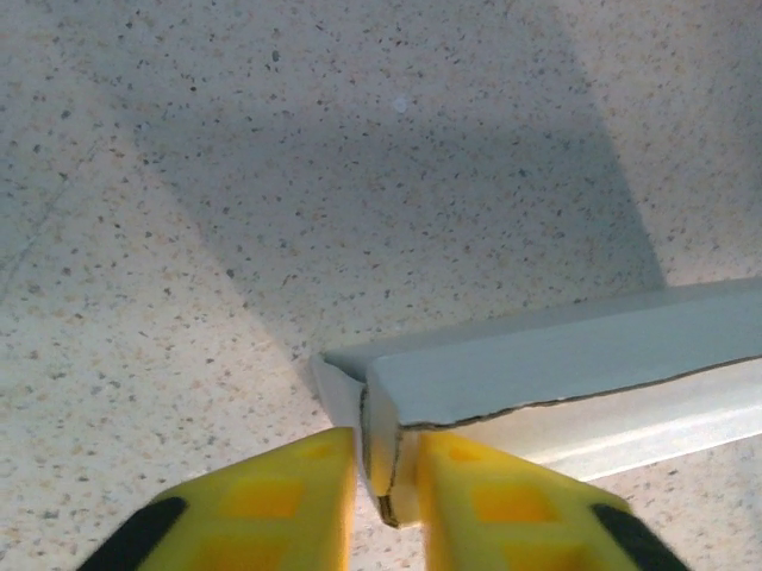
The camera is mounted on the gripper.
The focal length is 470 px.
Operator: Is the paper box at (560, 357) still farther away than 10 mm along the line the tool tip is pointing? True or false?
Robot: true
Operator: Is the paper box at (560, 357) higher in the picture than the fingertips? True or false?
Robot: true
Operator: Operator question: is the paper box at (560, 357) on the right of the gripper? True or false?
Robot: true
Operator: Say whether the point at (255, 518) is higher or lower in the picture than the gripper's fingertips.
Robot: lower
